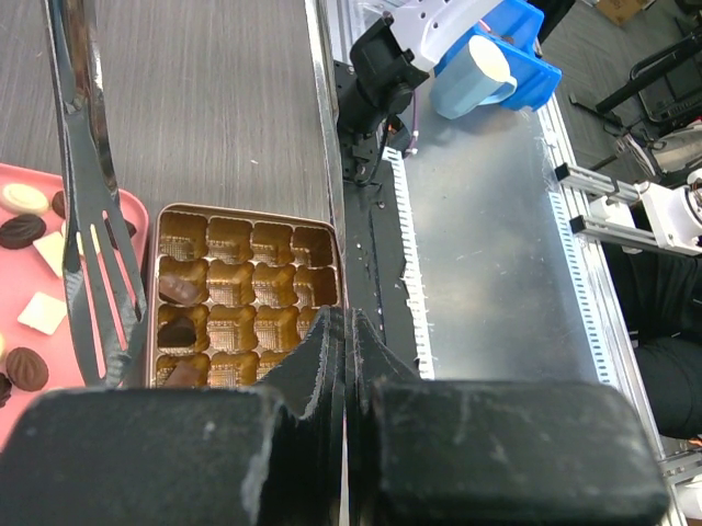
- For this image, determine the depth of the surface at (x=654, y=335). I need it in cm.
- 106.1 centimetres
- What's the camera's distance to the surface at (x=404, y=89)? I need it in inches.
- 19.6 inches
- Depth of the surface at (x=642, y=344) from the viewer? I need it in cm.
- 95.7 centimetres
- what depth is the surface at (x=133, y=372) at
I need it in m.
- 0.374 metres
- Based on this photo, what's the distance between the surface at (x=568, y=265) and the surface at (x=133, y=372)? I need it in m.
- 0.697 metres
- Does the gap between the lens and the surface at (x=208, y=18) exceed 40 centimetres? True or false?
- true
